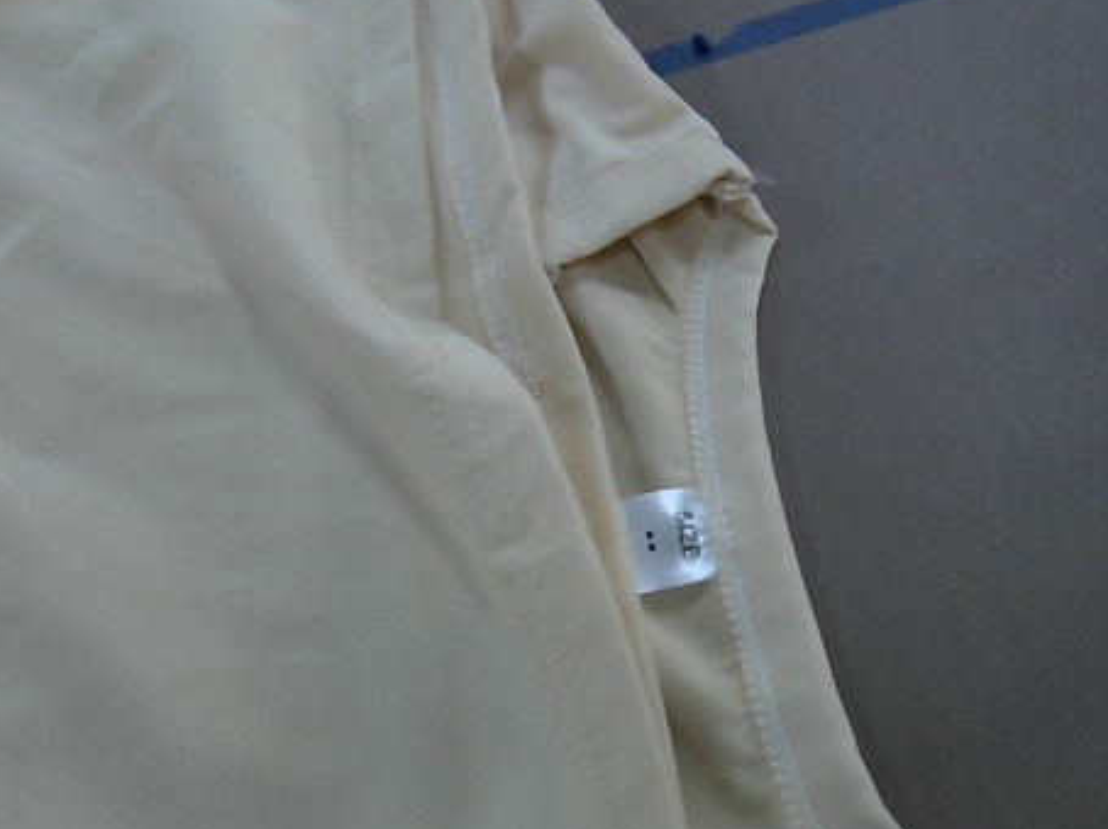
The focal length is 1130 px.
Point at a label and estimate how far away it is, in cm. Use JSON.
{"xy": [665, 523], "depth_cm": 22.3}
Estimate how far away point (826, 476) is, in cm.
22.5
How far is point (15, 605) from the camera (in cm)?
23.2
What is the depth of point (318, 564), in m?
0.233
